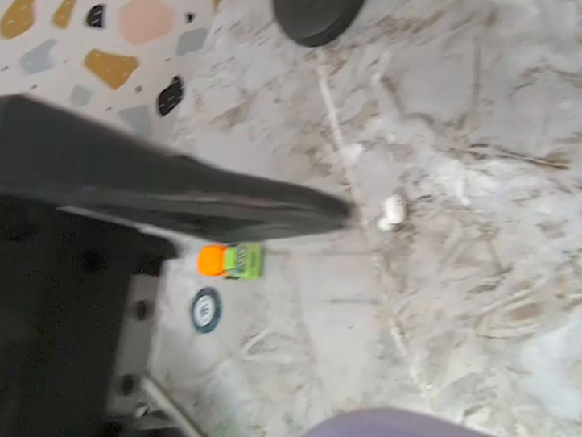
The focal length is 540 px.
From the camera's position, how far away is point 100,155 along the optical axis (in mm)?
131

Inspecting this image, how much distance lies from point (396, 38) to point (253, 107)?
17.2cm

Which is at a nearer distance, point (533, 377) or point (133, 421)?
point (133, 421)

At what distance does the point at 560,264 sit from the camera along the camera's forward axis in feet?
1.08

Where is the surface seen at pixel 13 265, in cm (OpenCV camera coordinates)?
(-6.1, 0.9, 14.7)

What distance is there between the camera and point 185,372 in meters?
0.57

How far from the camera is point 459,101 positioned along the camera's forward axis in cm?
39.9

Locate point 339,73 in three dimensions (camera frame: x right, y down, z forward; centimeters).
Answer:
(4.6, -12.3, 49.0)

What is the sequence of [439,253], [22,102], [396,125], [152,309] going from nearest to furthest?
[22,102]
[152,309]
[439,253]
[396,125]

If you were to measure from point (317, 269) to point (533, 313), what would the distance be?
194 millimetres

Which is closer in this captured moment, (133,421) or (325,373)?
(133,421)

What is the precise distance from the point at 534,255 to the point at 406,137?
0.462ft

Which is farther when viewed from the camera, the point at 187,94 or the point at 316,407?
the point at 187,94

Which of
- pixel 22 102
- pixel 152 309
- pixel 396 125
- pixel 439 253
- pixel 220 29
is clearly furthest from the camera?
pixel 220 29

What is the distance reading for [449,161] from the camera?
398 millimetres

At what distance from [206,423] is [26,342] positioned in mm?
424

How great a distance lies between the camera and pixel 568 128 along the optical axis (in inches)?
13.17

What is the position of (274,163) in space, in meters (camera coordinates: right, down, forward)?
(-0.010, -0.050, 0.532)

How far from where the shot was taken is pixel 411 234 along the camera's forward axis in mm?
414

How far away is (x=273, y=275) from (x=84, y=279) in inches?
13.77

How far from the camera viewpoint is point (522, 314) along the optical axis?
344 millimetres

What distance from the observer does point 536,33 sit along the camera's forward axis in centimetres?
35.9

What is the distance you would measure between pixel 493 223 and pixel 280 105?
25.1cm
